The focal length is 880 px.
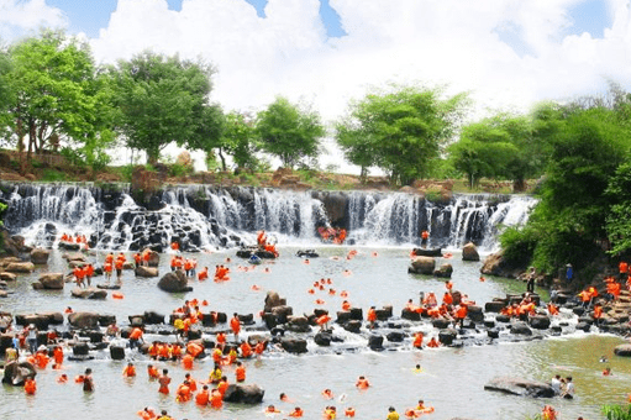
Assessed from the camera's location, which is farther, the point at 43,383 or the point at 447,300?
the point at 447,300

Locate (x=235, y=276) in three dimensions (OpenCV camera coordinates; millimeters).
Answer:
(-5846, 4812, 63587)

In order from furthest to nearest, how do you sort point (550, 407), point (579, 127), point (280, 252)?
point (280, 252), point (579, 127), point (550, 407)

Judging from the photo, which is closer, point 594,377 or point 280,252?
point 594,377

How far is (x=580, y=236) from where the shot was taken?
6173 centimetres

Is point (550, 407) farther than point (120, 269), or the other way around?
point (120, 269)

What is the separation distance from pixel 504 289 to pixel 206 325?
24.8m

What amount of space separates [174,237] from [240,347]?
3940cm

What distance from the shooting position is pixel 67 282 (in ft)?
190

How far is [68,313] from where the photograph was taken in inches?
1773

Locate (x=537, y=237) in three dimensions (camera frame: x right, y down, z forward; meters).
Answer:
(16.64, 2.10, 66.58)

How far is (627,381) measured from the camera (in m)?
39.1

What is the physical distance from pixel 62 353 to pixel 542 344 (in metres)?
24.5

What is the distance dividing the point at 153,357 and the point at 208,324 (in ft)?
23.0

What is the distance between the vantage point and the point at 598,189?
6204cm

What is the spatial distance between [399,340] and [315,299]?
1034cm

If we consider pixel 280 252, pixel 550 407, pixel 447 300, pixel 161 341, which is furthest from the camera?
pixel 280 252

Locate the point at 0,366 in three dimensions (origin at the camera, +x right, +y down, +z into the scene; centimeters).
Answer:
(-1348, 669, 3687)

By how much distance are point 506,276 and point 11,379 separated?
43357mm

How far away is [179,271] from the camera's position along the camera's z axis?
189 ft

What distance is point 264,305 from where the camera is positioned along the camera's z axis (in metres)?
50.5

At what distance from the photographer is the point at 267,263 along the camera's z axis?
7095 cm

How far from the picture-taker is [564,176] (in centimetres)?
6220
